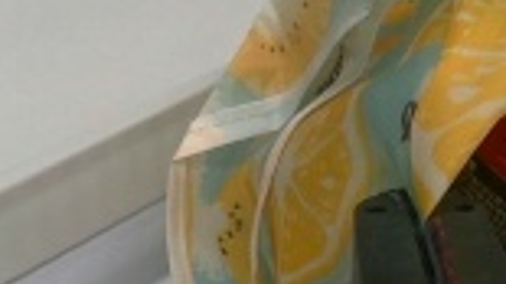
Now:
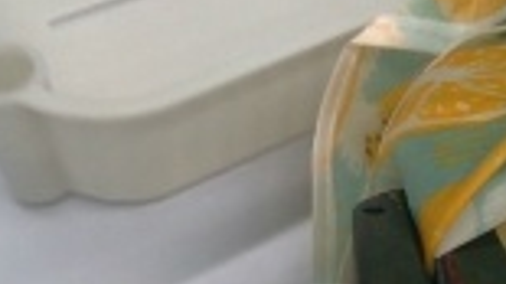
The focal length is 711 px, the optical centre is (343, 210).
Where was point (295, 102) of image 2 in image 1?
[84, 202]
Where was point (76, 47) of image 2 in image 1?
out of view
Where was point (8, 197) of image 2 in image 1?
out of view
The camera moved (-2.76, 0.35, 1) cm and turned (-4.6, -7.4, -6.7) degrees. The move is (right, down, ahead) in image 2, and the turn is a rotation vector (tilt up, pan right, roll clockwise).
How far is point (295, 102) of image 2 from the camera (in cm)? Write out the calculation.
In image 1: (84, 202)
Lens distortion: small
Corrected for the turn = (84, 202) rotated by (4.6, 7.4, 6.7) degrees = (188, 122)
Shift in x = 188 - 295 = -107 px
Pixels from centre = 188 - 343 = -155 px
Depth = (focal length * move right - pixels from centre * move ahead) / shift = (711 * (-2.76) - (-155) * 1) / (-107) = (-1962.36 - (-155)) / (-107) = -1807.36 / (-107) = 16.9 cm
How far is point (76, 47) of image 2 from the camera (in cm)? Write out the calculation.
In image 1: out of view, so can't triangulate
Depth: about 19.3 cm
